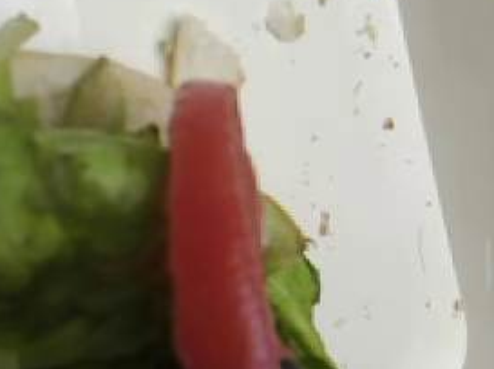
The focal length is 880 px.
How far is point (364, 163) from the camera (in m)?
0.205
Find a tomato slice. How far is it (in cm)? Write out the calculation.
Pixel: (228, 351)
Edge pixels: (174, 289), (262, 277)
Span in the image = sqrt((262 - 174)^2 + (289 - 277)^2) = 89 px
Physical span ≈ 1.0 cm
Distance = focal length * physical span / span in the image = 880 * 1.0 / 89 = 9.9 cm
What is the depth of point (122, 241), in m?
0.112
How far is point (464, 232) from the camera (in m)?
0.226
